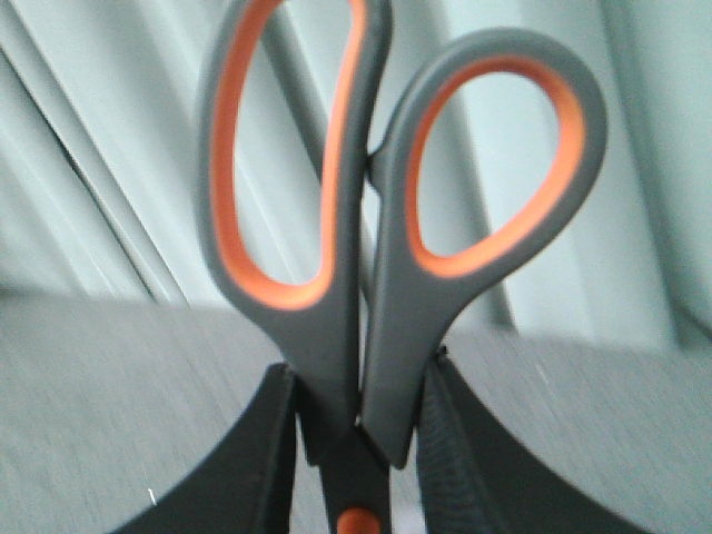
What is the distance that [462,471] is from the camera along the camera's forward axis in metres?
0.073

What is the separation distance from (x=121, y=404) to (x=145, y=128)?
0.284 meters

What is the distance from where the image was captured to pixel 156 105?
21.78 inches

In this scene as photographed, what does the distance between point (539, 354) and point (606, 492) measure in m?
0.133

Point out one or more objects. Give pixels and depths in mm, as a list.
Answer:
- scissors (335, 368): 112 mm

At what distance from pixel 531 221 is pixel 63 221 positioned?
762mm

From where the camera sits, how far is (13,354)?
0.728 metres

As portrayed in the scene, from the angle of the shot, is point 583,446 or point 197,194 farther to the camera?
point 583,446

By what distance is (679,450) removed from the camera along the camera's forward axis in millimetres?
358

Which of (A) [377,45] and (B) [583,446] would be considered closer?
(A) [377,45]

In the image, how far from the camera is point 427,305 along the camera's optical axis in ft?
0.370

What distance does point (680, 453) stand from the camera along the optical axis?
0.357m

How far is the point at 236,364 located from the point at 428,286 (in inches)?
19.33

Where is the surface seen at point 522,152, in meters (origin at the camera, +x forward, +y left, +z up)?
(0.405, -0.120, 0.076)

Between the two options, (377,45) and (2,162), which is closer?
(377,45)

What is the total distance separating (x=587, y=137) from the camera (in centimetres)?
10.7

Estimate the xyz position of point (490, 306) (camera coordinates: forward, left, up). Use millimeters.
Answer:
(525, -125, -49)

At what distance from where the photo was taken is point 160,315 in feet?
2.306
